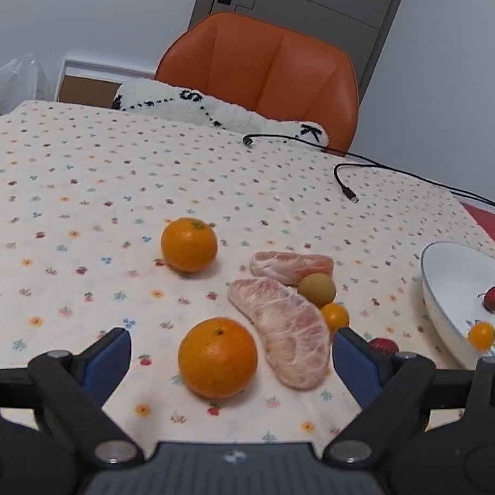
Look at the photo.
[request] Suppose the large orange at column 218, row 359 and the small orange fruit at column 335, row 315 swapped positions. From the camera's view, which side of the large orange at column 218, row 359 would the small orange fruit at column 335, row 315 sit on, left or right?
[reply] left
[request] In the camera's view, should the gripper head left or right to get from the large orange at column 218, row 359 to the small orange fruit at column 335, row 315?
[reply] right
